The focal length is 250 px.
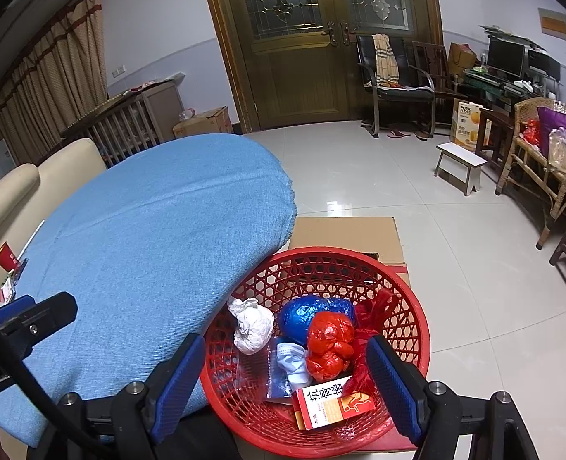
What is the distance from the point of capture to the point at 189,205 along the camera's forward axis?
37.1 centimetres

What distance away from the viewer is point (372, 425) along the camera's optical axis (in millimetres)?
160

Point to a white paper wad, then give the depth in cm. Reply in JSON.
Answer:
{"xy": [252, 327], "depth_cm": 26.0}

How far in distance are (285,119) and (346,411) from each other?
2.716 metres

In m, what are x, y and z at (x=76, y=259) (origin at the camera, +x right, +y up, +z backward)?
(-0.367, -0.037, -0.339)

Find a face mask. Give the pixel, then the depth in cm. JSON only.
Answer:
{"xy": [294, 362], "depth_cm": 25.6}

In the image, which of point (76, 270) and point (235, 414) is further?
point (76, 270)

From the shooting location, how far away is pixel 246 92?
234.0 cm

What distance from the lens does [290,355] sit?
0.258m

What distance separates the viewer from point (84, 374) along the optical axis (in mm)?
170

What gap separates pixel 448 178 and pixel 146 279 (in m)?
1.702

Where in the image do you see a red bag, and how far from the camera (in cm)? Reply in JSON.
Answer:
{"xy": [329, 342], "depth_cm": 23.6}

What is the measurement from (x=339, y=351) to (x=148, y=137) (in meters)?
2.329

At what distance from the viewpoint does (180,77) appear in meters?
2.133

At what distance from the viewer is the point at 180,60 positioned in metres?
2.029

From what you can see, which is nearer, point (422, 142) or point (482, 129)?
point (482, 129)

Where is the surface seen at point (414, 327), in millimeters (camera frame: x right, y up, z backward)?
(141, -99, -229)

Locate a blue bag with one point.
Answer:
[312,312]

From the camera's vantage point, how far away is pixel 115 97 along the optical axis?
168.1 cm

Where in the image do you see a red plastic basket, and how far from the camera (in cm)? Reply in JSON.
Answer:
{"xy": [411, 305], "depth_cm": 23.4}

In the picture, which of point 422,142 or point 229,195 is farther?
point 422,142

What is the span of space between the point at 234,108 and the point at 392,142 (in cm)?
159.4
